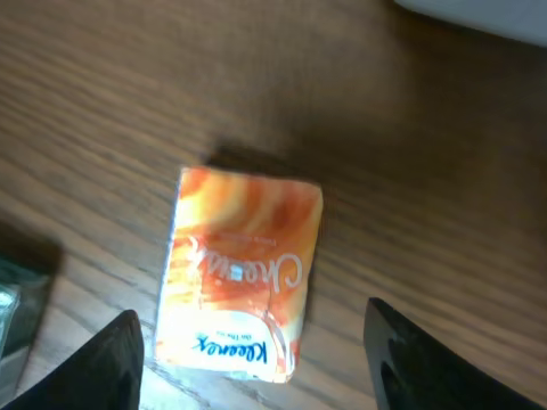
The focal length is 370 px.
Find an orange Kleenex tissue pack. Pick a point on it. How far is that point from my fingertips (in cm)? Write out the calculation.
Where the fingertips would meet: at (243, 339), depth ≈ 9.5 cm
Orange Kleenex tissue pack: at (248, 215), depth ≈ 12.9 cm
Ahead = object depth − fingertip depth = 12.9 − 9.5 = 3.4 cm
Right of the fingertips ≈ 0.2 cm
Down from the fingertips ≈ -3.0 cm
Distance = √(ahead² + right² + down²) = √(3.4² + 0.2² + (-3.0)²) = 4.5 cm
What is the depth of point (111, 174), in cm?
16.4
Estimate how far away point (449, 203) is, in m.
0.153
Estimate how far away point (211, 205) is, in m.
0.130
